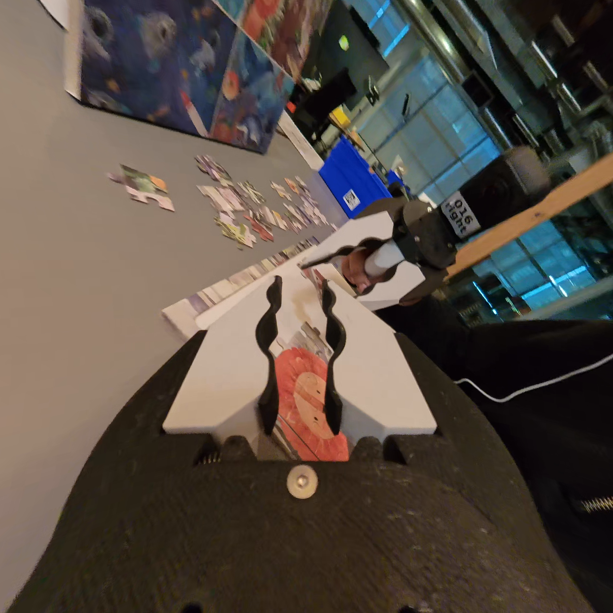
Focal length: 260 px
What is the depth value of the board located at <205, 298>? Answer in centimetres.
18.2 centimetres.
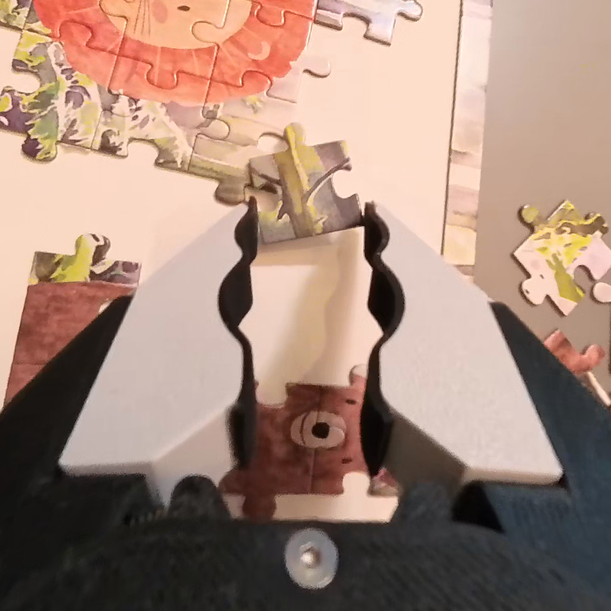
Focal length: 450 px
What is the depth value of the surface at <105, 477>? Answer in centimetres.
6.6 centimetres.
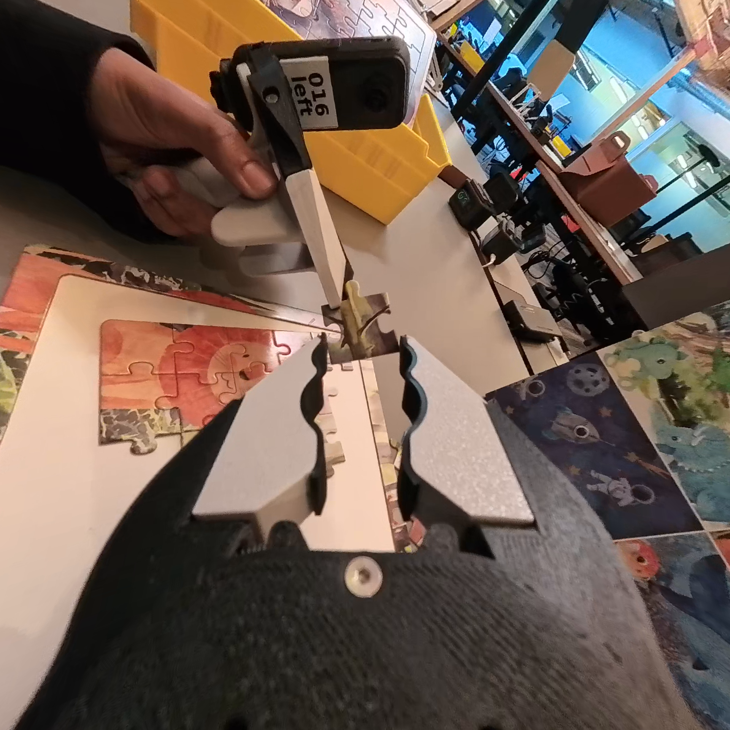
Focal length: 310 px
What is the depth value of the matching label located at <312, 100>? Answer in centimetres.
20.3 centimetres.
